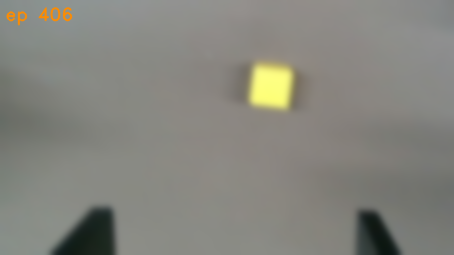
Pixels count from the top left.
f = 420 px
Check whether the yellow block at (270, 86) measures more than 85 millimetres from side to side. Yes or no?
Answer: no
